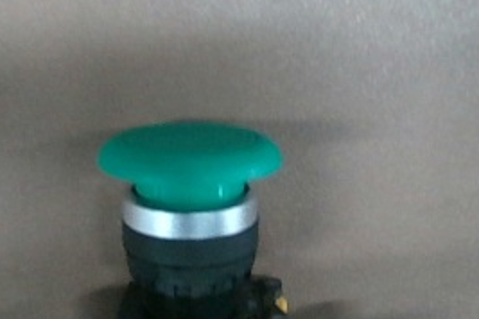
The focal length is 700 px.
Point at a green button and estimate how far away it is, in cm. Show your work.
Pixel: (183, 165)
Edges: (101, 166), (278, 166)
Size in pixels = 278 - 101 = 177 px
Real size ≈ 3.6 cm
Depth = focal length × real size / size in pixels = 700 × 3.6 / 177 = 14.2 cm
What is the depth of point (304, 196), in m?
0.167
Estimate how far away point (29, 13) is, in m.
0.161
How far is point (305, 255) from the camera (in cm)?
16.9
